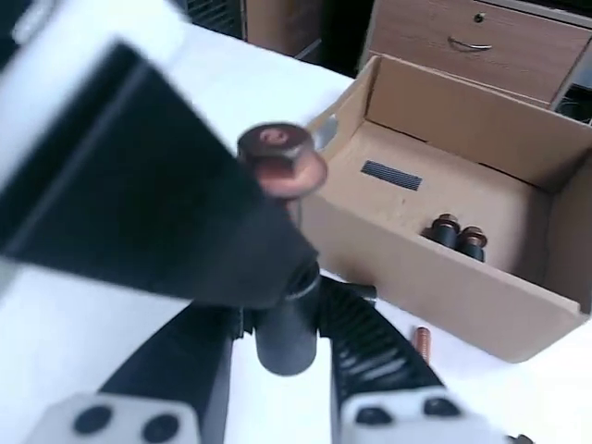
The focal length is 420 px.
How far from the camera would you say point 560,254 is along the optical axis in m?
0.293

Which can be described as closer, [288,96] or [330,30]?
[288,96]

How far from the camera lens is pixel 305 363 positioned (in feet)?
0.446

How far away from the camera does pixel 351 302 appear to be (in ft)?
0.398

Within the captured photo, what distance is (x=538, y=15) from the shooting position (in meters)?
0.910

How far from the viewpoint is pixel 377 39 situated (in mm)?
1085

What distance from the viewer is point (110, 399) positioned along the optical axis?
78 millimetres

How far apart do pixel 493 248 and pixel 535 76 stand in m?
0.839

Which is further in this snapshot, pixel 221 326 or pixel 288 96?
pixel 288 96

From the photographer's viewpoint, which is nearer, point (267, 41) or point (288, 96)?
point (288, 96)

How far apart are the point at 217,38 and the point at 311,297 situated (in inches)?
22.21

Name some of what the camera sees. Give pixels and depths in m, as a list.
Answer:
- sleeve (288, 344): 0.126 m

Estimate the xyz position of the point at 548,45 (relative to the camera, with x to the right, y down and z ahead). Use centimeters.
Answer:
(54.6, -39.5, 93.4)

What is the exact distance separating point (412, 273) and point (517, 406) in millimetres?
98

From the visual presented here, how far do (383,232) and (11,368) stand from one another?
227 mm

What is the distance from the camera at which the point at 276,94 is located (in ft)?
1.604

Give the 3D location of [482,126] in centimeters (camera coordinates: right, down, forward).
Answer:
(15.7, -8.4, 36.8)

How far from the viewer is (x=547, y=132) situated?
34.5 cm
